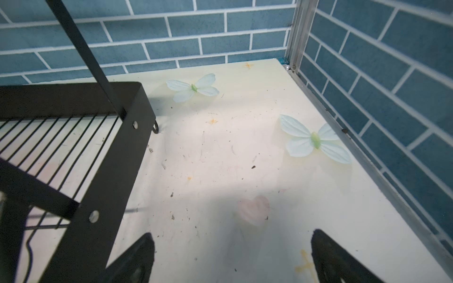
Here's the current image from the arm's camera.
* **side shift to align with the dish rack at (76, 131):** 0.24 m to the left
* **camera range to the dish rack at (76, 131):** 0.25 m
